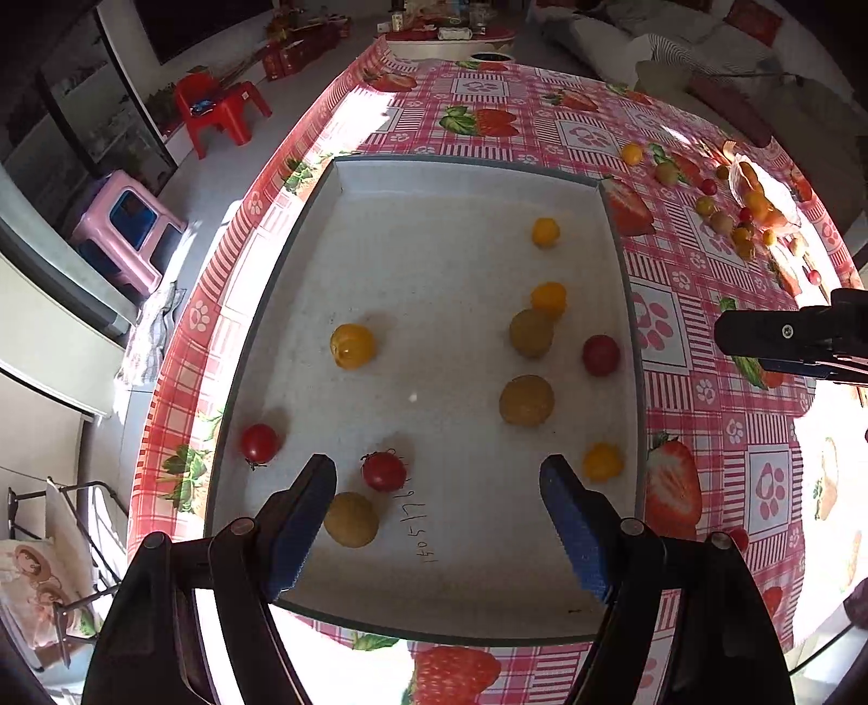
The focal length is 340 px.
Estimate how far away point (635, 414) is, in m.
0.148
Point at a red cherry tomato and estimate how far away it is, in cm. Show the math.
Pixel: (384, 470)
Edges: (362, 475), (405, 467)
Size in pixels = sqrt((405 - 362)**2 + (475 - 467)**2) = 44 px
Physical size ~ 2.1 cm
Depth = focal length * physical size / size in pixels = 340 * 2.1 / 44 = 16.2 cm
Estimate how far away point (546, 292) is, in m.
0.182
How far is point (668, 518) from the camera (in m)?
0.151
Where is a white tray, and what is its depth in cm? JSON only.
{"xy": [420, 250], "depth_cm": 21.5}
